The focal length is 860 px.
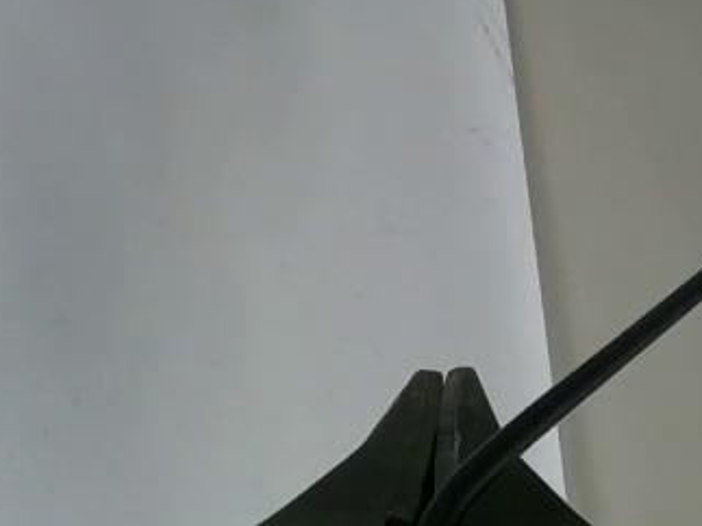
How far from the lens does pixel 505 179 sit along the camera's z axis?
73.8 cm

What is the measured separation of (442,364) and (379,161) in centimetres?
16.1

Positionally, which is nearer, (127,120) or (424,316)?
(127,120)

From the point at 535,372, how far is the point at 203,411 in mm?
325

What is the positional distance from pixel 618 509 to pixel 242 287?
15.94 inches

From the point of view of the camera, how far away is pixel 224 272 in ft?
1.788

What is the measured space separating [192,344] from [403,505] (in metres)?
0.449

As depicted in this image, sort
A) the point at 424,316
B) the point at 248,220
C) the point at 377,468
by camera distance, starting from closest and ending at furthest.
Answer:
the point at 377,468, the point at 248,220, the point at 424,316

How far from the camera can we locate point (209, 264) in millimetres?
539

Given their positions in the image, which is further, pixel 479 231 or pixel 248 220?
pixel 479 231

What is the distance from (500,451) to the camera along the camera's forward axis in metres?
0.100

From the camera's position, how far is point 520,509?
8.2cm

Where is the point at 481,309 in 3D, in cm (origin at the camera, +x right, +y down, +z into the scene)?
(10.8, 3.8, 69.8)

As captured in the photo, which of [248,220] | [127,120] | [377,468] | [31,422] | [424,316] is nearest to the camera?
[377,468]

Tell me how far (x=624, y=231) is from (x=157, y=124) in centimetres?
38.8

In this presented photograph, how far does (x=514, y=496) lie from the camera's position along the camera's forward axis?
86 mm

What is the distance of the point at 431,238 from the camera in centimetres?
66.9

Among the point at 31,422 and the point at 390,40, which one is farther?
the point at 390,40

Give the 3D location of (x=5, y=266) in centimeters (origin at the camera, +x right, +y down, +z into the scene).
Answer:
(-17.3, 0.2, 46.2)

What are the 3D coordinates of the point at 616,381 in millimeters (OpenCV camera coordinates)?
(230, 103, 721)

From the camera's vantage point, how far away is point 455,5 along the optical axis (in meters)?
0.720

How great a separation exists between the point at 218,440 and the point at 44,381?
10.8cm

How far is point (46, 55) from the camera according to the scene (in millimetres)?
490
